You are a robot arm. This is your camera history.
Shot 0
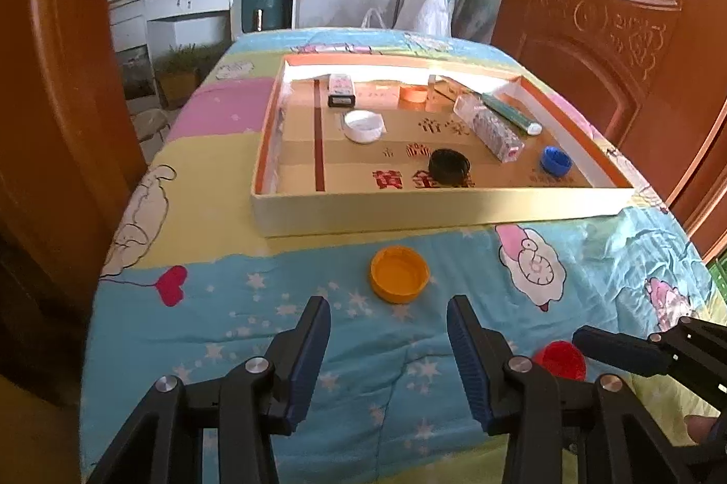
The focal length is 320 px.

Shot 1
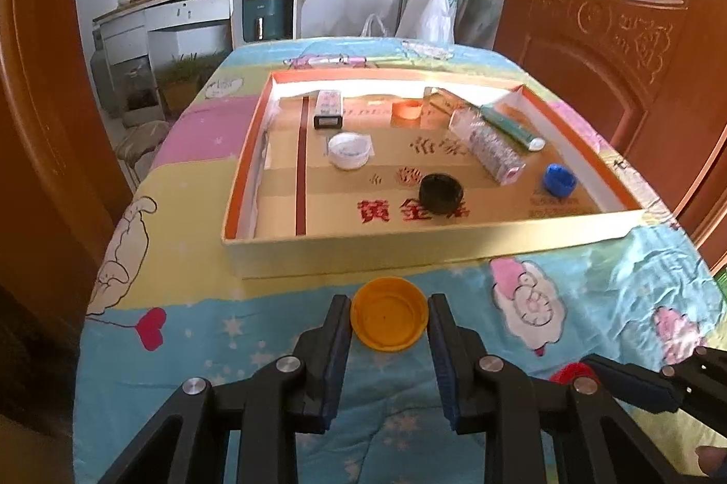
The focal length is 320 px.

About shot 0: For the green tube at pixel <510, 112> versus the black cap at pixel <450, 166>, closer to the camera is the black cap.
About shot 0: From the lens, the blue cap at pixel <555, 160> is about 27 cm away.
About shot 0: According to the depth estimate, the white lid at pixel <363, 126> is 24 cm from the camera.
